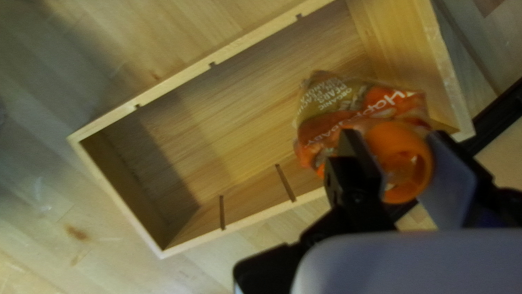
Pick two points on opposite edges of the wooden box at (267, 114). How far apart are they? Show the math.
Physical size ≈ 12.6 cm
Endpoints: (236, 37), (303, 202)
Size in pixels = sqrt((303 - 236)^2 + (202 - 37)^2) = 178 px
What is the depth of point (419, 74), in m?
0.243
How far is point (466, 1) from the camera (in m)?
0.322
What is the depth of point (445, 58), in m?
0.215
